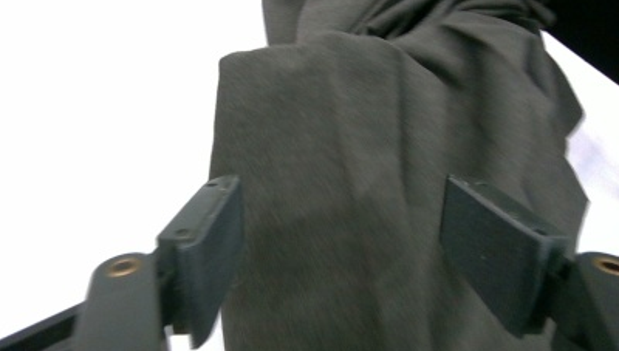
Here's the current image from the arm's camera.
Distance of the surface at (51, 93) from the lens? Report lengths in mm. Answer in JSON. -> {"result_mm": 228}
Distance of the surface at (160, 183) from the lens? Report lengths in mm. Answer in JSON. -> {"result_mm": 217}
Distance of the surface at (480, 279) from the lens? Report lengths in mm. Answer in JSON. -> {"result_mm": 82}
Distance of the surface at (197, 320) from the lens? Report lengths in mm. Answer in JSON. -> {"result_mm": 67}
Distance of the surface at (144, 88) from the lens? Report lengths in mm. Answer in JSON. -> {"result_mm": 246}
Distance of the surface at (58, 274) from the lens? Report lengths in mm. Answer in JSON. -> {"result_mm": 181}
